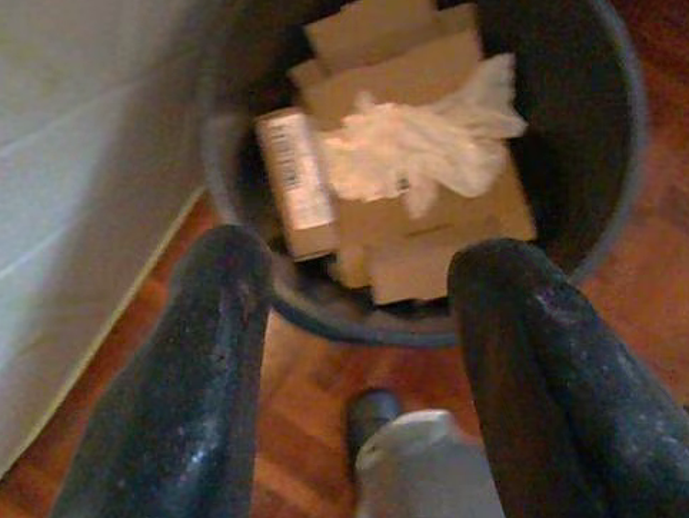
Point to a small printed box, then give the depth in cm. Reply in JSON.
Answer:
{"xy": [295, 181], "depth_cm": 46.6}

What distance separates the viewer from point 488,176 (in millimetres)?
462

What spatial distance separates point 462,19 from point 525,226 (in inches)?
6.67

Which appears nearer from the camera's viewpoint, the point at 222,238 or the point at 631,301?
the point at 222,238

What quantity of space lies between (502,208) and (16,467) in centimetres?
57.4

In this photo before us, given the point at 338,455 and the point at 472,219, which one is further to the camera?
the point at 338,455

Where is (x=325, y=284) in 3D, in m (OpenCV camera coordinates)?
(-0.016, 0.021, 0.480)

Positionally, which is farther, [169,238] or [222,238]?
[169,238]

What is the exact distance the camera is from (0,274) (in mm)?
341

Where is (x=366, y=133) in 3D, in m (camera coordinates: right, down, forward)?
(0.019, -0.104, 0.475)

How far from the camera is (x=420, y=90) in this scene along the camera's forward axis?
466mm

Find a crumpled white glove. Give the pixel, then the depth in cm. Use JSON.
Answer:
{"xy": [418, 142], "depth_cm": 47.3}

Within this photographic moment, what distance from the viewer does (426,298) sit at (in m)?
0.463

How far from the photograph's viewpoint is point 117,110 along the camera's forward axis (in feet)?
1.159

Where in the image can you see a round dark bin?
(573, 57)

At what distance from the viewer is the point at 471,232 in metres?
0.467

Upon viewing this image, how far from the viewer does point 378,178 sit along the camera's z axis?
1.576 feet

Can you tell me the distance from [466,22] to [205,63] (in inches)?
8.04

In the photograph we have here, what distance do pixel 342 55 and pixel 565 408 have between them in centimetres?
43.4

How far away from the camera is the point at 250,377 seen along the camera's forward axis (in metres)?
0.074
